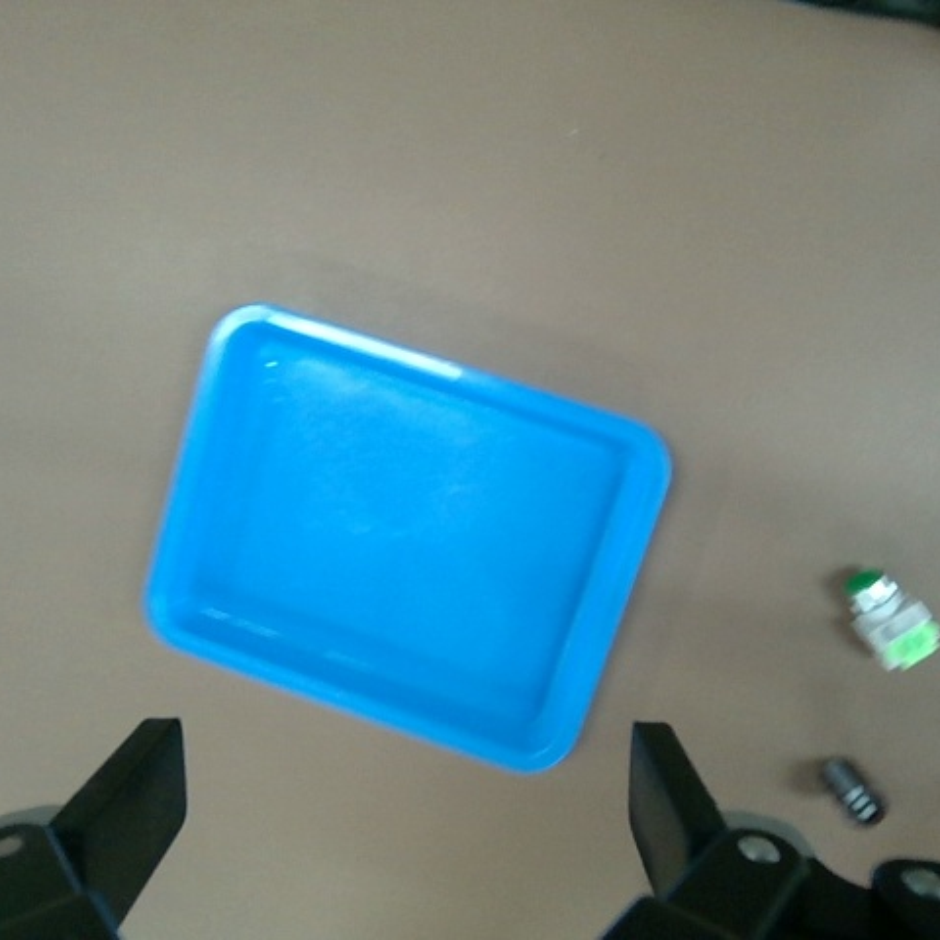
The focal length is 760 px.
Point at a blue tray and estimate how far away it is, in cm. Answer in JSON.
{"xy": [406, 533], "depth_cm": 56.3}
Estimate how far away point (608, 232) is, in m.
0.524
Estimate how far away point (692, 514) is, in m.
0.538
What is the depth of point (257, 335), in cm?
54.5
